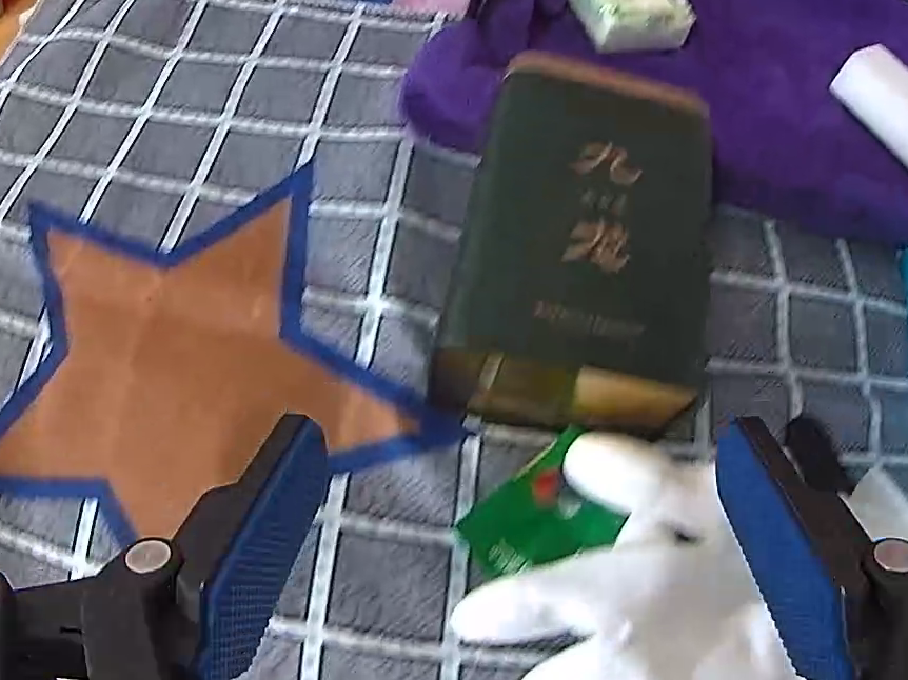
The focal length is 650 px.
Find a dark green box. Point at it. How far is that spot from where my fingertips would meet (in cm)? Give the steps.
Where the fingertips would meet: at (521, 426), depth ~ 13.1 cm
Dark green box: at (586, 243), depth ~ 19.0 cm
Forward = object depth - fingertip depth = 19.0 - 13.1 = 5.9 cm
Right of the fingertips ~ 1.9 cm
Down from the fingertips ~ -3.9 cm
Total distance = sqrt(forward**2 + right**2 + down**2) = sqrt(5.9**2 + 1.9**2 + (-3.9)**2) = 7.3 cm
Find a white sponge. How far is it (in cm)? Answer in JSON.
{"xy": [899, 103], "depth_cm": 31.6}
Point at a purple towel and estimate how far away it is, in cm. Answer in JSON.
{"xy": [754, 33], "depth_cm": 36.0}
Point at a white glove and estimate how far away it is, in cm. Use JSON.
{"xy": [659, 591], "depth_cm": 15.4}
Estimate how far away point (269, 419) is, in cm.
20.3
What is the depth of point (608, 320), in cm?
17.9
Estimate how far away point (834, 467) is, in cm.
23.0
